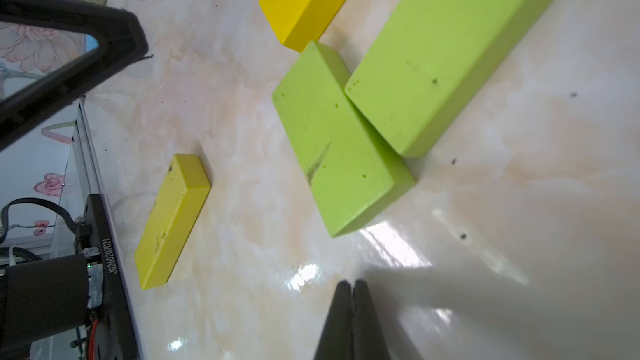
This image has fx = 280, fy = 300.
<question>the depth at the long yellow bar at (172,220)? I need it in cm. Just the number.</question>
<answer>16.5</answer>
